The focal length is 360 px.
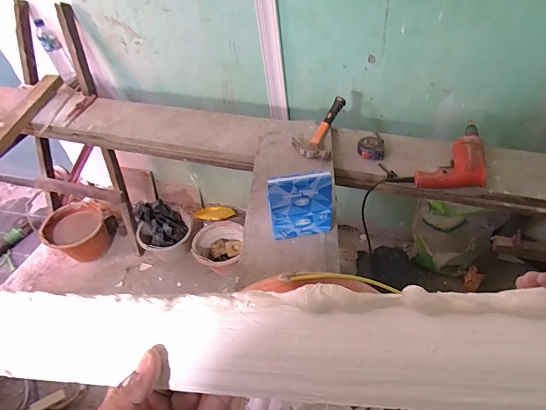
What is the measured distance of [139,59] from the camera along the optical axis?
4.878 ft

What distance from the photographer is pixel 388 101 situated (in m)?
1.259

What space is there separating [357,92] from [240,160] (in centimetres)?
51.6

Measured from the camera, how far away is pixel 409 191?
0.936m

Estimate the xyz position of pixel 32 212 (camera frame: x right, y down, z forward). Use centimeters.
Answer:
(-144.9, 4.6, 231.6)

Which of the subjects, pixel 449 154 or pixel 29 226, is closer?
pixel 449 154

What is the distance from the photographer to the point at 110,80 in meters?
1.623

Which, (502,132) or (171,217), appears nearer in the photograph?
(502,132)

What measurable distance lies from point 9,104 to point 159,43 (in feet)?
1.812

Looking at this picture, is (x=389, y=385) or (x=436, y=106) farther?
(x=436, y=106)

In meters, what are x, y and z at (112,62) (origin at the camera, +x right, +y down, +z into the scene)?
(-0.668, -0.597, 1.571)

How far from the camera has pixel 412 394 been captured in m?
0.214

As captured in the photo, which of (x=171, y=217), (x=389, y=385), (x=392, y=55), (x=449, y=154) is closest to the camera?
(x=389, y=385)

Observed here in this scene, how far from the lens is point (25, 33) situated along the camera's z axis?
1553mm

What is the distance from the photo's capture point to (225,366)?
0.257 meters

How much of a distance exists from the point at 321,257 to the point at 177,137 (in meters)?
0.633

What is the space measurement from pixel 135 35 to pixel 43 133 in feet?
1.592

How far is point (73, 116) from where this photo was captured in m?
1.282

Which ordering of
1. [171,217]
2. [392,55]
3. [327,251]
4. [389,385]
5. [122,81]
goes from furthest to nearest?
[171,217]
[122,81]
[392,55]
[327,251]
[389,385]

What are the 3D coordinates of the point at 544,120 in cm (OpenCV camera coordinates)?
(86.6, -26.7, 107.9)

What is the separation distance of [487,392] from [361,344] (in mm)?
74

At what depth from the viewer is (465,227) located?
1443 millimetres

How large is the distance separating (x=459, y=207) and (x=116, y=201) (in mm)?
1453
